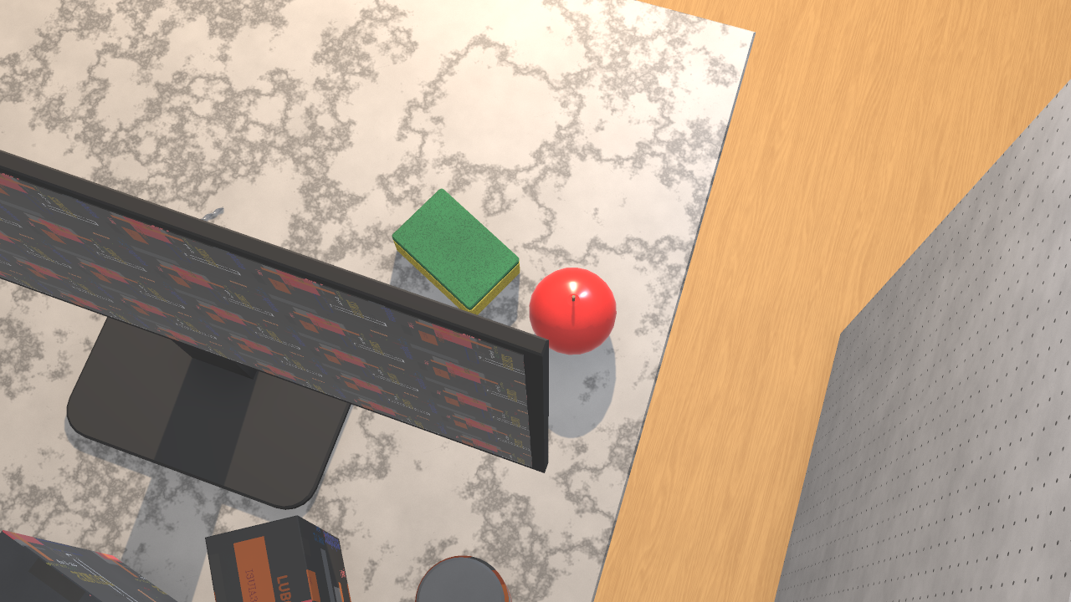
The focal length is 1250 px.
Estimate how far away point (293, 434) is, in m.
1.019
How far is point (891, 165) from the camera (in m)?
1.977
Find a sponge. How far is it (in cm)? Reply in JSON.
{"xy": [456, 252], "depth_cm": 103.3}
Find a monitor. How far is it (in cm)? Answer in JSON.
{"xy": [259, 330], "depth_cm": 72.6}
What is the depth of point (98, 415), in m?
1.024
